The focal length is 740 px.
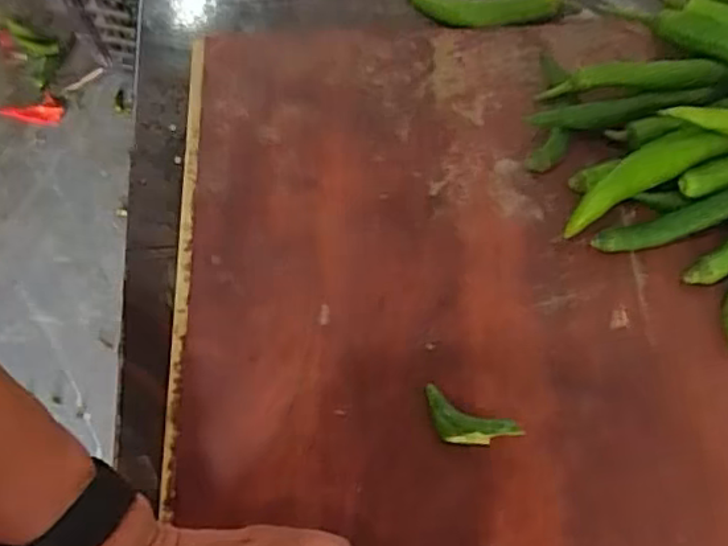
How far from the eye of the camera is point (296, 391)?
1.370 ft

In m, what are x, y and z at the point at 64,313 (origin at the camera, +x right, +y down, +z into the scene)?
(-0.510, 0.071, 1.282)

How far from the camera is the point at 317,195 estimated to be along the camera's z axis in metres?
0.467

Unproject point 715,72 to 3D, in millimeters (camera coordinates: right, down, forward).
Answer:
(230, -131, 482)

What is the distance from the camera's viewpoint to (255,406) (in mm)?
417

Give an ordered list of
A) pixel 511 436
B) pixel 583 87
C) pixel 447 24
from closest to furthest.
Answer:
1. pixel 511 436
2. pixel 583 87
3. pixel 447 24

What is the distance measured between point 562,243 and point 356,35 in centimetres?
21.5

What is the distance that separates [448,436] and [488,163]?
0.609 ft

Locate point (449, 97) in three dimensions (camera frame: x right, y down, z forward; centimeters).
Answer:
(5.8, -11.8, 50.4)

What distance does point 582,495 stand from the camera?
1.265 feet

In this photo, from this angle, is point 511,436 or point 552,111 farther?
point 552,111

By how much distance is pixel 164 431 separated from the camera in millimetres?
416

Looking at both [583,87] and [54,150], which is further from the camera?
[54,150]

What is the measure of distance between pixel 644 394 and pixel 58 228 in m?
1.172

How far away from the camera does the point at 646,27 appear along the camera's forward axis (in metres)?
0.504

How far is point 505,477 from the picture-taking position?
15.37 inches

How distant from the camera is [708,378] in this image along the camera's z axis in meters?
0.412

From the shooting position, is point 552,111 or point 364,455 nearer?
point 364,455

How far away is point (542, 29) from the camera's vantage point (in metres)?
0.539

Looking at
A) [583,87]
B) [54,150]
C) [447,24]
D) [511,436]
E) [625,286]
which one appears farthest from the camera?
[54,150]

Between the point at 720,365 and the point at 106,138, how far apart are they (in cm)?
124.7

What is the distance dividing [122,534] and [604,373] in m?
0.265

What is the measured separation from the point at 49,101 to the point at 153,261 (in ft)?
3.634
